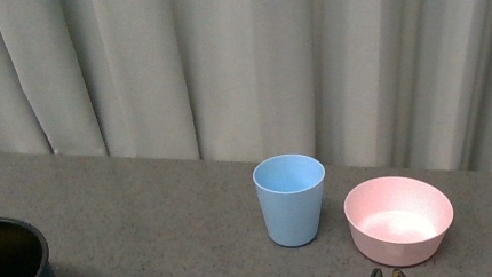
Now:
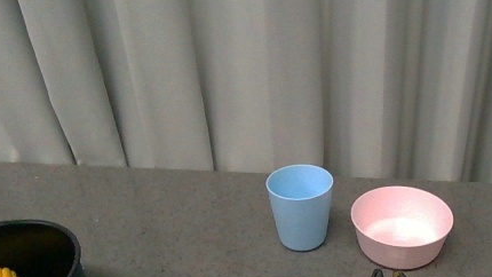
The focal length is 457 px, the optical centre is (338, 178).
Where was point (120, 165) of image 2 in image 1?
[100, 154]
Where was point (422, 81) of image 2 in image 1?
[420, 65]
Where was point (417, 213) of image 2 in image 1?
[414, 205]
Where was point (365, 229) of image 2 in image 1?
[359, 223]
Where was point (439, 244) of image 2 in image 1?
[439, 239]
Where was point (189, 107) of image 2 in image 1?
[171, 92]
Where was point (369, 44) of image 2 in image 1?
[363, 24]
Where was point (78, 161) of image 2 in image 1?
[55, 151]
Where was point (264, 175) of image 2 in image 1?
[252, 165]
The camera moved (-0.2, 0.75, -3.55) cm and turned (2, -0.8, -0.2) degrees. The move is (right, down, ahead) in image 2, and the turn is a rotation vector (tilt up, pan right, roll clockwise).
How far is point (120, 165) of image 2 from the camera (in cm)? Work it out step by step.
In image 1: (100, 154)
Lens distortion: small
With the camera's turn undone = (100, 154) rotated by (-2, 0.8, 0.2) degrees = (108, 169)
Disparity in x = 108 - 120 = -12 px
Pixels from centre = 108 - 338 = -230 px
Depth = (focal length · move right - pixels from centre · move ahead) / disparity = (457 · (-0.2) - (-230) · (-3.55)) / (-12) = (-91.4 - 816.5) / (-12) = -907.9 / (-12) = 75.7 cm
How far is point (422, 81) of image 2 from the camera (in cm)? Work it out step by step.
In image 1: (420, 65)
Lens distortion: small
With the camera's turn undone = (420, 65) rotated by (-2, 0.8, 0.2) degrees = (426, 82)
Disparity in x = 426 - 422 = 4 px, too small to triangulate
Estimated depth ≈ 66.8 cm
